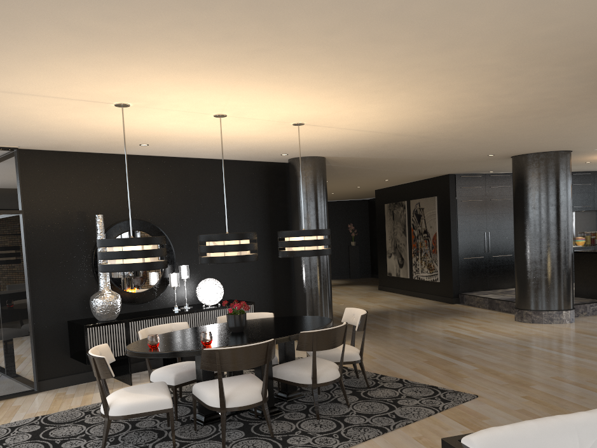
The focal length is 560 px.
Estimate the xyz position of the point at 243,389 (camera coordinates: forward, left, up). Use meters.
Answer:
(4.40, 0.44, -1.33)

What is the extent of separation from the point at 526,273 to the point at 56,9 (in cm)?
818

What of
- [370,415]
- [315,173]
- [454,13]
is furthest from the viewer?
[315,173]

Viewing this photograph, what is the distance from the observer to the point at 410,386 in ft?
18.6

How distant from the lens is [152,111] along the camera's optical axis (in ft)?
16.0

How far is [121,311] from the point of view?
6.92m

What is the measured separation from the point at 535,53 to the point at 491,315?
280 inches

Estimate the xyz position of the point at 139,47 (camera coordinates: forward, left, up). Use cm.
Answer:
(328, 90, 99)

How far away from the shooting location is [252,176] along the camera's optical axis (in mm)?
8249

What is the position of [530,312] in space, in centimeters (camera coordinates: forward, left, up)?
(900, -378, -145)

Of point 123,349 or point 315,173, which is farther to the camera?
point 315,173

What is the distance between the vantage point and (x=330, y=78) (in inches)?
162

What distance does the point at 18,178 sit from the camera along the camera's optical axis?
625 cm

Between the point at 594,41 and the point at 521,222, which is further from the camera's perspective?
the point at 521,222

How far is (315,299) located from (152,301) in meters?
2.30

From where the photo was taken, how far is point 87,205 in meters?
6.74

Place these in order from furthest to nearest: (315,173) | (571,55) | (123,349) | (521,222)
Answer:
(521,222)
(315,173)
(123,349)
(571,55)

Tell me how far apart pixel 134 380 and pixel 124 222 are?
75.9 inches

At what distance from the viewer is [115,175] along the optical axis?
698 cm

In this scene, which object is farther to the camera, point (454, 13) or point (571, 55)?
point (571, 55)

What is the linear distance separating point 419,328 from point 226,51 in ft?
22.1

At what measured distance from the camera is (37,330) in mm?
6306

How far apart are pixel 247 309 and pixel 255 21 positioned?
110 inches
